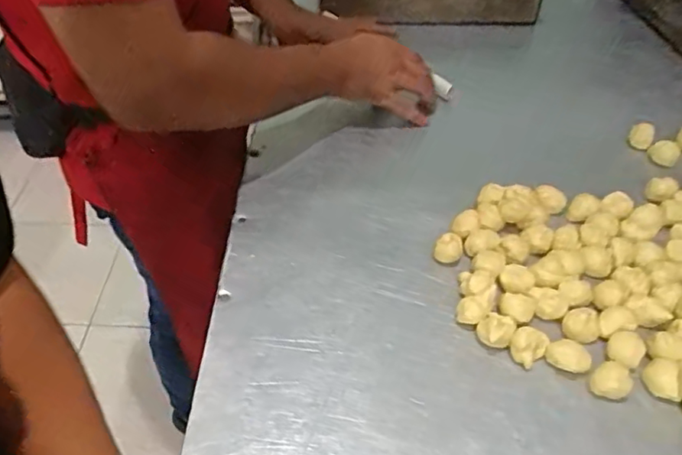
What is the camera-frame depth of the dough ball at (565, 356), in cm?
49.5
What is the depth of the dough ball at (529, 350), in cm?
50.0
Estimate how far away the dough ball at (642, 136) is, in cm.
70.8
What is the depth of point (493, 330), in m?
0.495
